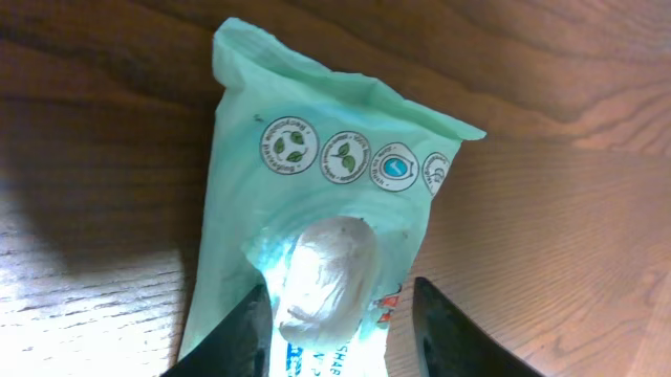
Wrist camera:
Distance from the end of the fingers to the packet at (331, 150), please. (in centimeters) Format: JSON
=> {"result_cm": 4.5}
